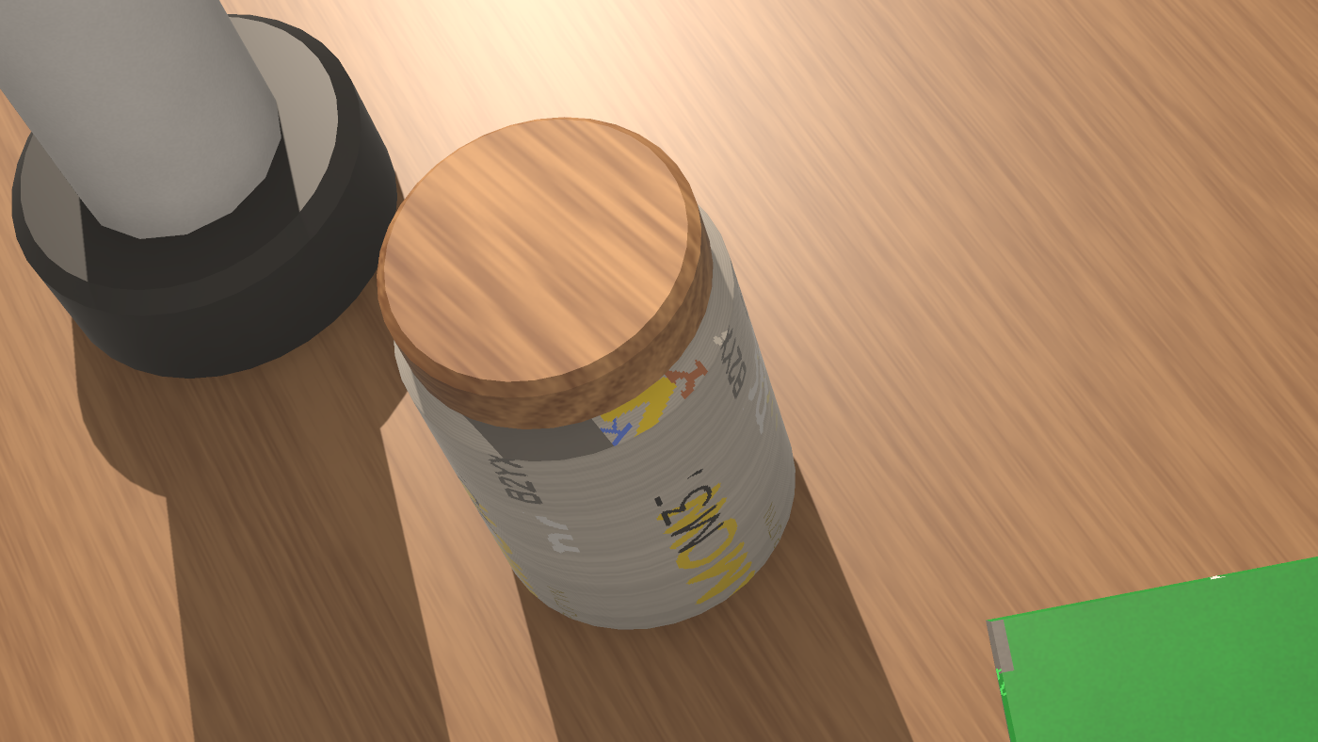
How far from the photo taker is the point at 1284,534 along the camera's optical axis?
0.451 meters

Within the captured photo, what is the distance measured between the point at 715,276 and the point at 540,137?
0.132ft

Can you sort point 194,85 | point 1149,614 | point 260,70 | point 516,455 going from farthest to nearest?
point 260,70
point 194,85
point 516,455
point 1149,614

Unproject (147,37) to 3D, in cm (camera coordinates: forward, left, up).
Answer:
(45.6, 10.1, 6.6)

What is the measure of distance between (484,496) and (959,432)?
10.7cm

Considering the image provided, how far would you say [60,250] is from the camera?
0.505 metres

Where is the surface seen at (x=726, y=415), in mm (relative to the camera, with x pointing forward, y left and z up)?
(419, -12, -8)

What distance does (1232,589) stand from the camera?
359 millimetres

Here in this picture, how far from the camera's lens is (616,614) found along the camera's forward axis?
0.457 metres

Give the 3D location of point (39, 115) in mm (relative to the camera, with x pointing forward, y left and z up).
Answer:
(468, 126, 52)

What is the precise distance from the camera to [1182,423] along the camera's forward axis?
0.467 metres

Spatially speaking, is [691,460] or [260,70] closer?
[691,460]

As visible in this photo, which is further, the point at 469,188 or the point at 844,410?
the point at 844,410

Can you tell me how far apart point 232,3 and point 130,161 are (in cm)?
11.5

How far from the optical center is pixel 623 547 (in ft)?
1.415

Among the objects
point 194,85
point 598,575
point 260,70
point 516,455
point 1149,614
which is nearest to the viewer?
point 1149,614

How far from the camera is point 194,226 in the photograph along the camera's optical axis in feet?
1.639

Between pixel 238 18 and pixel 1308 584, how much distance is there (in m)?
0.286

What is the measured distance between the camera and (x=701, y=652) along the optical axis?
0.463 metres

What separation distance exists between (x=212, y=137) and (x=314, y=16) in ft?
0.319

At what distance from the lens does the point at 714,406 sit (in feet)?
1.354

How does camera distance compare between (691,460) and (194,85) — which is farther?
(194,85)

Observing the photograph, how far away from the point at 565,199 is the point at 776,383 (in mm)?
101
